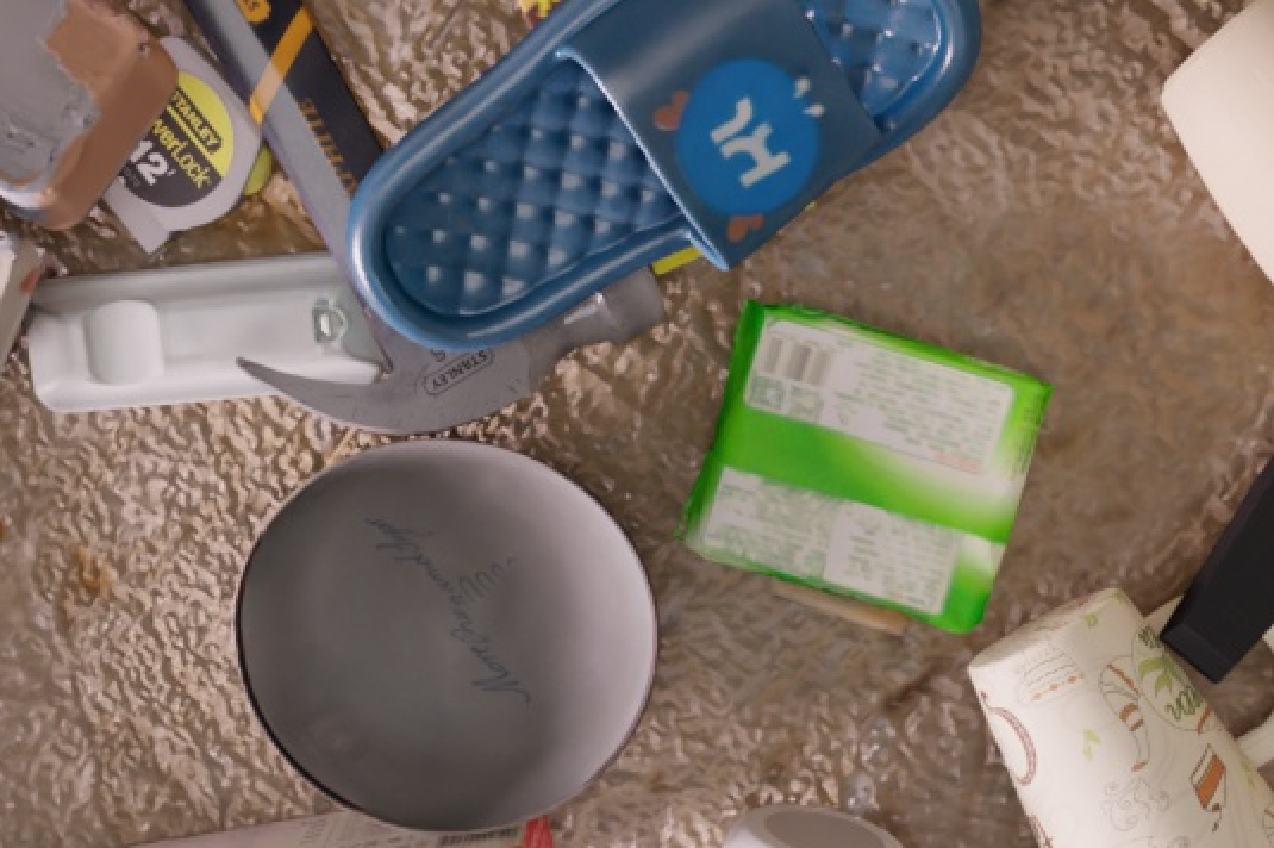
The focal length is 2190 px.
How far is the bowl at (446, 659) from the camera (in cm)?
78.8
